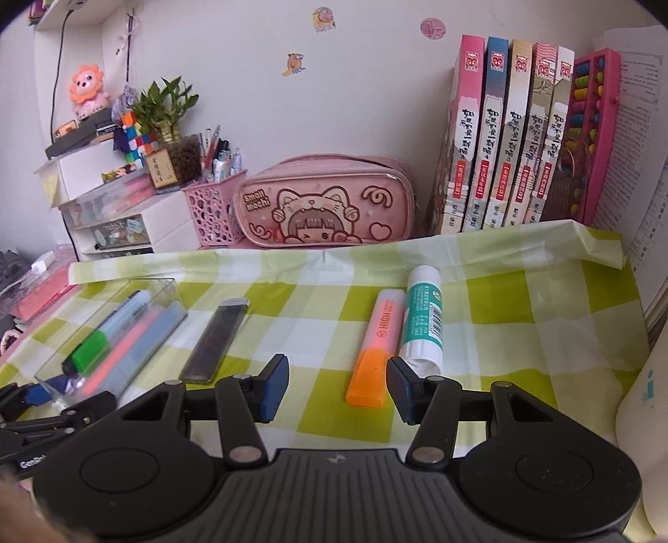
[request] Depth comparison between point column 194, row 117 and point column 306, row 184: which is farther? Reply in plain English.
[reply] Probably point column 194, row 117.
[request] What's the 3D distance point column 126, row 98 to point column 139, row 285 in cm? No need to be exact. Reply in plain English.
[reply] Looks like 33 cm.
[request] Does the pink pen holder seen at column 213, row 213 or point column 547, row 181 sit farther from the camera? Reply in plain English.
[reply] The pink pen holder seen at column 213, row 213 sits farther back.
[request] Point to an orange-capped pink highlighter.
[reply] column 378, row 345
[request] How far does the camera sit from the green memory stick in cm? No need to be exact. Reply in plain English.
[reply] I can't tell, because I don't see any green memory stick.
